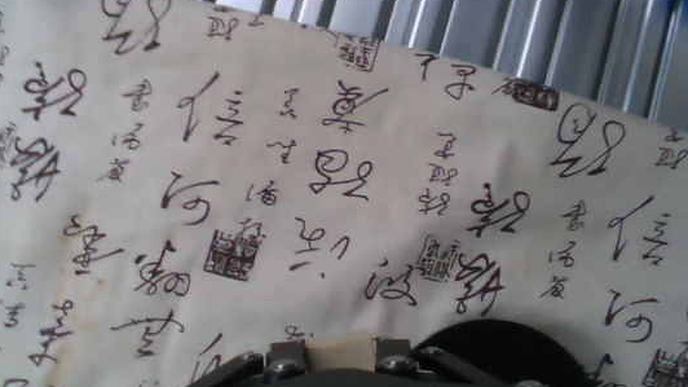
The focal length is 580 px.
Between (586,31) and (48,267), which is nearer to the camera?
(48,267)

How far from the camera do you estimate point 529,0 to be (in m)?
0.417

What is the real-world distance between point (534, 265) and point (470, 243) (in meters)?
0.046

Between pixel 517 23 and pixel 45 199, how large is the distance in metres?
0.344

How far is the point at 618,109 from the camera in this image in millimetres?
416

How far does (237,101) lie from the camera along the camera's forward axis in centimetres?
39.2

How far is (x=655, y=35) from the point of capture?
42.0cm

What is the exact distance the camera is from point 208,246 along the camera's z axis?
38.9 cm

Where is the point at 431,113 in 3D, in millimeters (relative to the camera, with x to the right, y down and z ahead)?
(58, -54, 389)

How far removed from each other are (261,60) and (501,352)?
246 mm

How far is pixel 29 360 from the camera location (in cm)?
37.9

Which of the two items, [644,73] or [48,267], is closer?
[48,267]

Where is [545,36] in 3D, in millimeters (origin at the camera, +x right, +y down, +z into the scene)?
(144, -112, 416)

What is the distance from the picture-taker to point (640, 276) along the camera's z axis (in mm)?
397

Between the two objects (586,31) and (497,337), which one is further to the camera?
(586,31)

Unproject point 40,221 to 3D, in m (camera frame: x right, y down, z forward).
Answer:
(-0.197, 0.018, 0.385)

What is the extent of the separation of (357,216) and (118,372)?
0.603 ft

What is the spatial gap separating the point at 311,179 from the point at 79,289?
16.6cm

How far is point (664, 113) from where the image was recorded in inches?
16.45

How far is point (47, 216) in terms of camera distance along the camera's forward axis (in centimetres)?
38.5

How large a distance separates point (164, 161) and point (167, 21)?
9.1 centimetres
